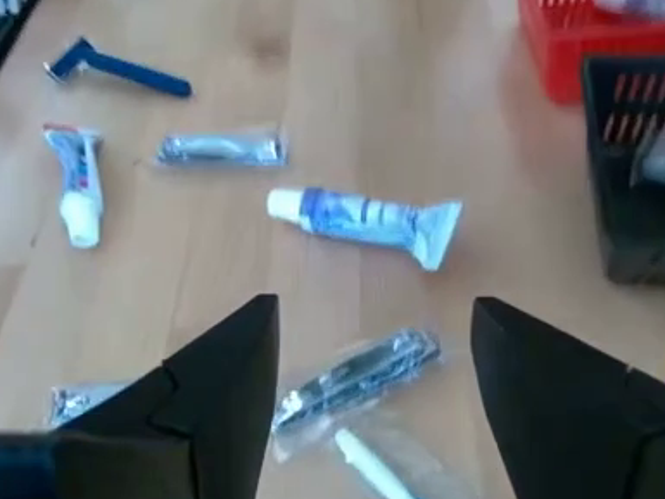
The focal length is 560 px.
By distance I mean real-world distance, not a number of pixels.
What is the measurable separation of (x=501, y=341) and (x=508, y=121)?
0.261 m

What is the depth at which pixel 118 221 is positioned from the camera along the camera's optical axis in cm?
32.3

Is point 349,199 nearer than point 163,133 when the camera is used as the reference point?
Yes

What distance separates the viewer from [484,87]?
13.52 inches

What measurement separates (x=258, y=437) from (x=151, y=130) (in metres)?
0.314

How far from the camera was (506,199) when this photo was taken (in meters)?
0.295

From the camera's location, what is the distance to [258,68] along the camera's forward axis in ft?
1.263

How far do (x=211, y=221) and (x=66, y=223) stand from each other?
0.297ft

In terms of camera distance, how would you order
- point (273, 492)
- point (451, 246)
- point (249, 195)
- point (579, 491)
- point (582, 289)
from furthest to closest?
1. point (249, 195)
2. point (451, 246)
3. point (582, 289)
4. point (273, 492)
5. point (579, 491)

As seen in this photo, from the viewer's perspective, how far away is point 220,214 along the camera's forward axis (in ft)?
1.035

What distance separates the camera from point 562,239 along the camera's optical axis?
27.7 cm

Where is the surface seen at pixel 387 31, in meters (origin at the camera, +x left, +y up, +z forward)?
(-0.039, 0.153, 0.387)

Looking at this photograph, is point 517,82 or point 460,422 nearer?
point 460,422

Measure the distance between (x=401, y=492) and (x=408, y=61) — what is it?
0.265 metres

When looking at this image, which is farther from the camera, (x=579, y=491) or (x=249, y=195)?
(x=249, y=195)

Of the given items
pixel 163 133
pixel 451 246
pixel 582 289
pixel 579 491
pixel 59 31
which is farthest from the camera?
pixel 59 31

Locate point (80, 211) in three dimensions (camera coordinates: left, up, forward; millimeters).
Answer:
(140, 21, 308)

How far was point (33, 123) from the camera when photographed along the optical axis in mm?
385

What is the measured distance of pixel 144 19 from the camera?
43.9cm

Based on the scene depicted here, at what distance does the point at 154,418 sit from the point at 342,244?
234 mm

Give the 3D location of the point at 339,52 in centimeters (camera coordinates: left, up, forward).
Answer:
(-0.5, 13.6, 38.1)

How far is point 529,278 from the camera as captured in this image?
0.878 feet

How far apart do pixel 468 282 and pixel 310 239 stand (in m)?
0.085
